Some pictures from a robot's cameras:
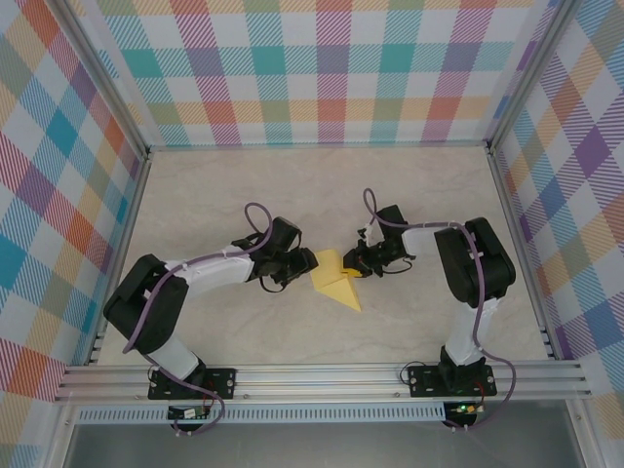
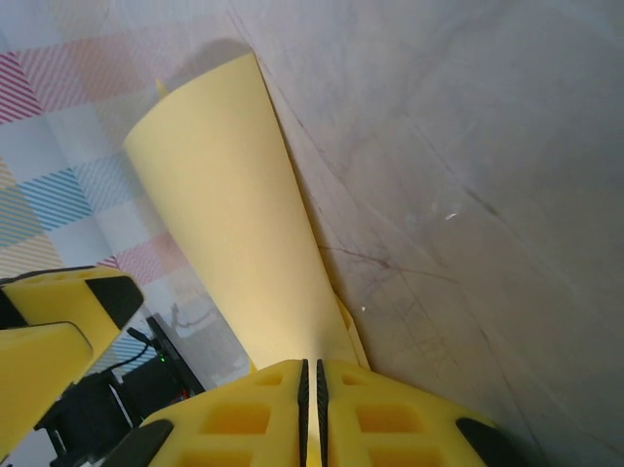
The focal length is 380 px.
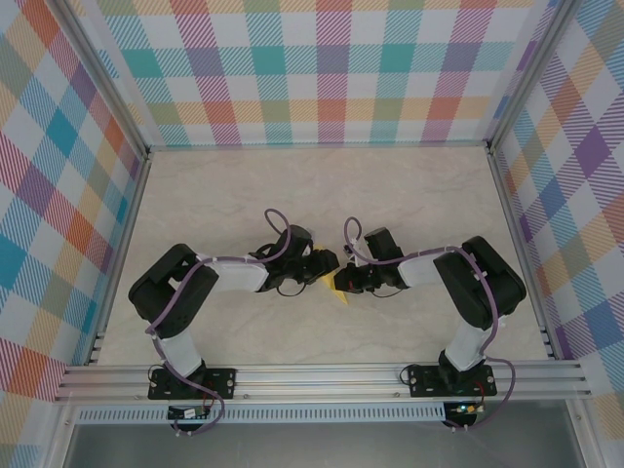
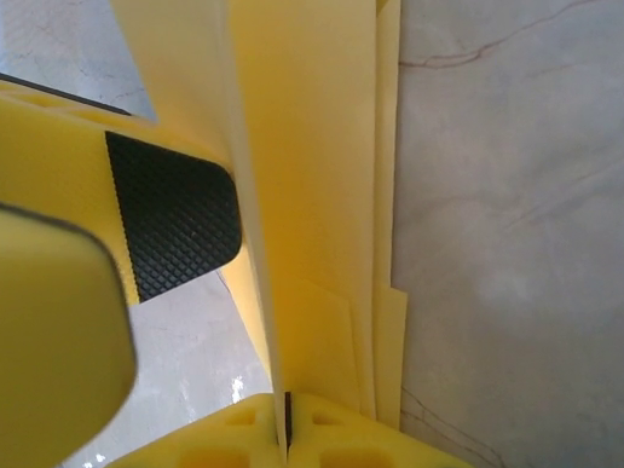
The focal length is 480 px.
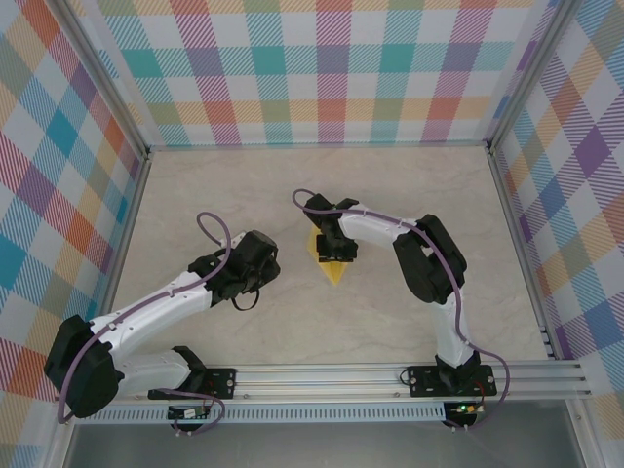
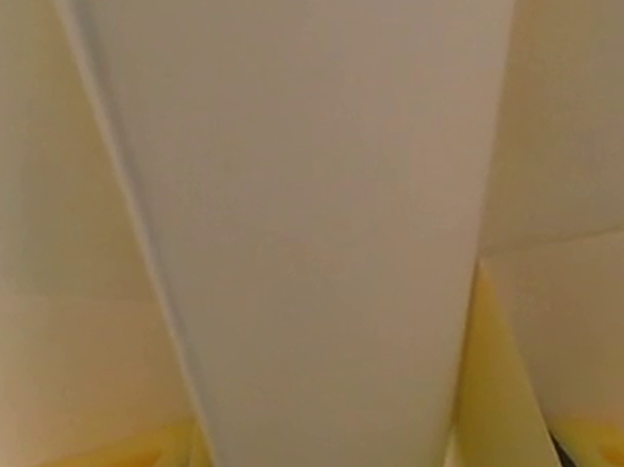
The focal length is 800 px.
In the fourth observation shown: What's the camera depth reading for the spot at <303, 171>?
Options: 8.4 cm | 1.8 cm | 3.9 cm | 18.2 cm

8.4 cm

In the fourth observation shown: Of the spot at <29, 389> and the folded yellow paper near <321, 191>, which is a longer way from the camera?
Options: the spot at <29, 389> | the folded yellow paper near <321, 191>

the folded yellow paper near <321, 191>

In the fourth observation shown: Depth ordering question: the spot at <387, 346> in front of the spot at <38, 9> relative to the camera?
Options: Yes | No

Yes

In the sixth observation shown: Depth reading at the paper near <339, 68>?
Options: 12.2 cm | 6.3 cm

6.3 cm

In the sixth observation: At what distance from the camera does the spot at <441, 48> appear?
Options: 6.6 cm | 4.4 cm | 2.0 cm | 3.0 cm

6.6 cm

